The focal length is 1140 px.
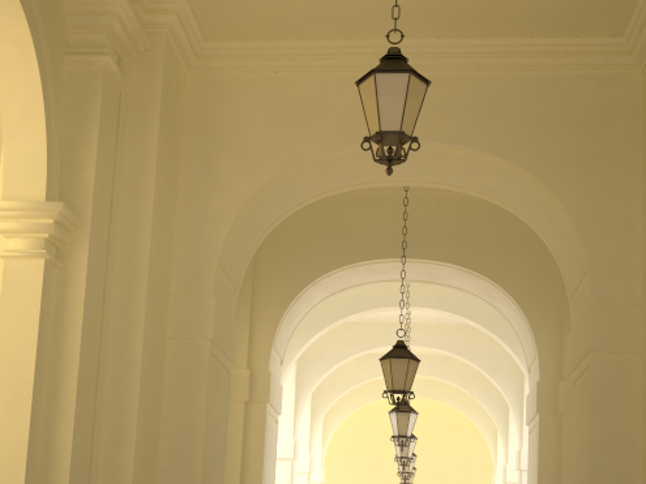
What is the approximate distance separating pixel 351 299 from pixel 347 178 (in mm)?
8814

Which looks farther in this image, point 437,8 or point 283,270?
point 283,270

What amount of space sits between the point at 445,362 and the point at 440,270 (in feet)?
40.9

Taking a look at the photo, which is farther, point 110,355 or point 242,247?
point 242,247

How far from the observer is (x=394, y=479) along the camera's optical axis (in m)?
36.7

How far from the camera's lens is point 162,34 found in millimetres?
10936

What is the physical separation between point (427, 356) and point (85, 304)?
19.6 metres

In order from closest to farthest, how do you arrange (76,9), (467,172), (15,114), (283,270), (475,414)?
(15,114), (76,9), (467,172), (283,270), (475,414)

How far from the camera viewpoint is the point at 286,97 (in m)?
11.7

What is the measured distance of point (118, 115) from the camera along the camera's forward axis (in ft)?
34.5

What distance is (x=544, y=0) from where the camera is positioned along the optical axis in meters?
10.8

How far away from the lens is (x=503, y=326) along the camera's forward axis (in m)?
20.8

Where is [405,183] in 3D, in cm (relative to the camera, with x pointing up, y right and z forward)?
(63, 89, 1276)

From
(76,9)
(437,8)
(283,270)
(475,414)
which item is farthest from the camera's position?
(475,414)

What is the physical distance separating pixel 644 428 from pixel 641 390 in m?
0.38

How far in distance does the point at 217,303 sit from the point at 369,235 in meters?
5.01

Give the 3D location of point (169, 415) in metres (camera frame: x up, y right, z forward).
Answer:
(-1.68, -1.49, 10.94)

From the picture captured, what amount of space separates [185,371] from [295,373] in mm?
13563

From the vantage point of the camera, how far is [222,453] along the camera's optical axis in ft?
39.2

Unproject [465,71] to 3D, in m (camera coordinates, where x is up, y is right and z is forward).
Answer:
(1.66, 1.38, 11.64)

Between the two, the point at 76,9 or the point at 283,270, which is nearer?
the point at 76,9

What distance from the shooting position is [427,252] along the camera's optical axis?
15.8 meters

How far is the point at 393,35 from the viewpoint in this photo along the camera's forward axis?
1151cm
